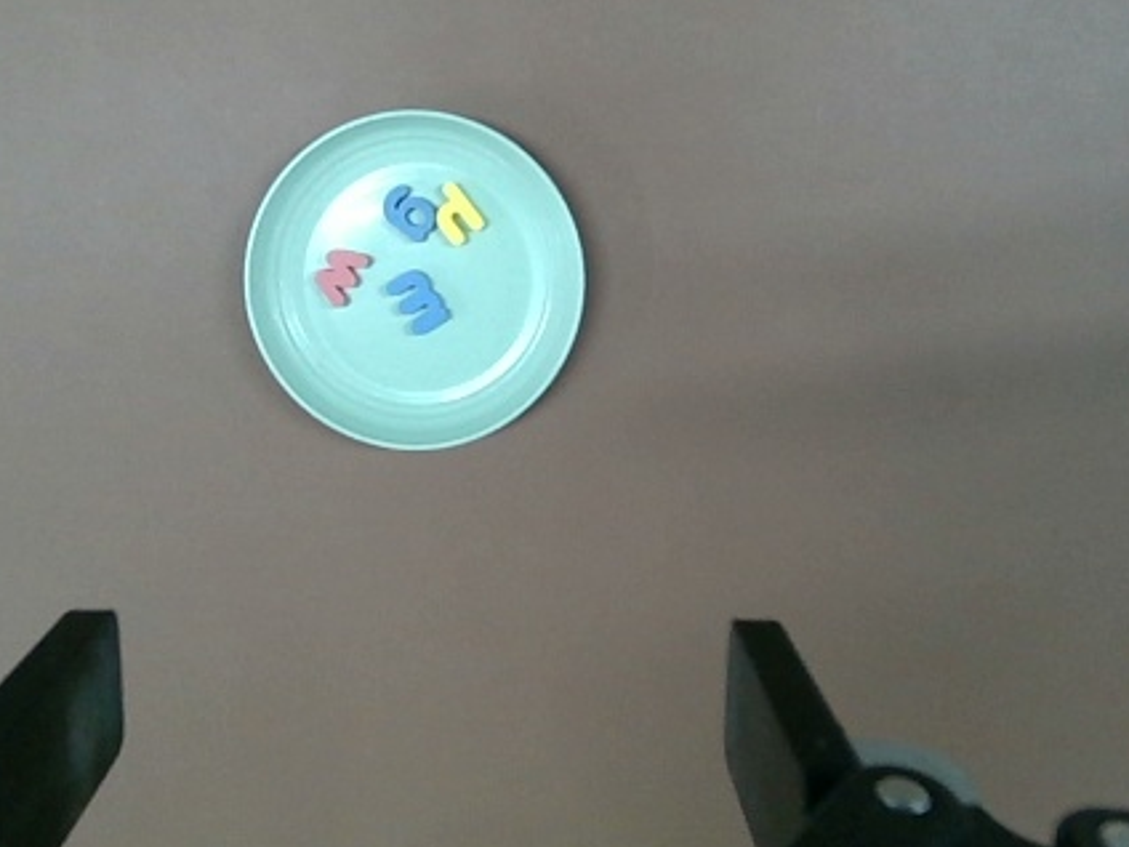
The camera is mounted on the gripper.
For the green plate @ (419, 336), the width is 8 in.
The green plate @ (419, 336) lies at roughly 25 in from the camera.
